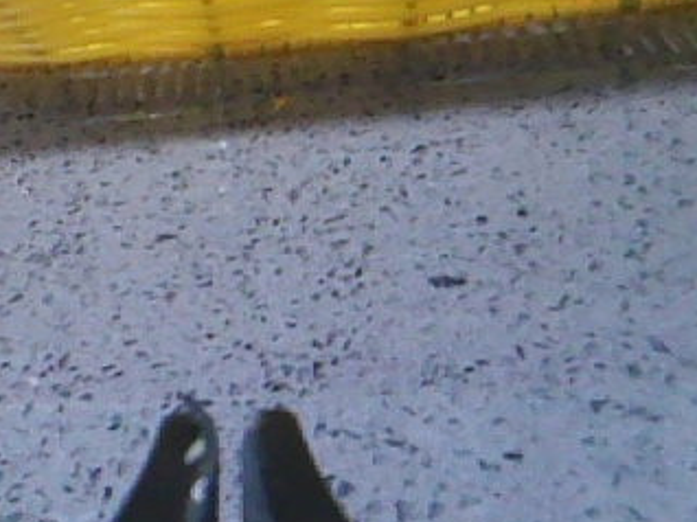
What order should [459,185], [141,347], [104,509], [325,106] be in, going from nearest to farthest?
[104,509]
[141,347]
[459,185]
[325,106]

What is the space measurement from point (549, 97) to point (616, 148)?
2.1 centimetres

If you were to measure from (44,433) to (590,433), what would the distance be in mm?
87

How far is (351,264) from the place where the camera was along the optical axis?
0.20 metres

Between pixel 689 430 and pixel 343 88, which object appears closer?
pixel 689 430

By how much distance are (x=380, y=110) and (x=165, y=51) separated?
5.3 centimetres

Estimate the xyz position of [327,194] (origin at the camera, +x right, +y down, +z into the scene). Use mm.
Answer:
(-4, -13, 217)

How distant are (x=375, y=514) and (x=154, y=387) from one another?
0.147 feet

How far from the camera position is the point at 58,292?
200 mm

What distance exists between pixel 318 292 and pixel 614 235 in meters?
0.05

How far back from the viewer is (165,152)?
23.1cm

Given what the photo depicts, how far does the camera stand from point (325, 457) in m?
0.17

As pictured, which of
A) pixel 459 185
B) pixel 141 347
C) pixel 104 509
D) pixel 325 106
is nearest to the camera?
pixel 104 509

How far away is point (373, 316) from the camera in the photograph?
191 mm

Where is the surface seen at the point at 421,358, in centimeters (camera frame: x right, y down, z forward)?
(1.2, 1.6, 18.3)

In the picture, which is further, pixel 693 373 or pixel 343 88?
pixel 343 88

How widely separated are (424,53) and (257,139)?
4.7 centimetres

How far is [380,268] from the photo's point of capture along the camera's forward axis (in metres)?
0.20

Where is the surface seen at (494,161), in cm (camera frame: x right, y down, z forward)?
(2.9, -2.0, 22.1)

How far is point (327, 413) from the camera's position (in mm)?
176

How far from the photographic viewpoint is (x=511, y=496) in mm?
164

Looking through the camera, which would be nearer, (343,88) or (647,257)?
(647,257)

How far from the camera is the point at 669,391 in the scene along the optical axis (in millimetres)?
176
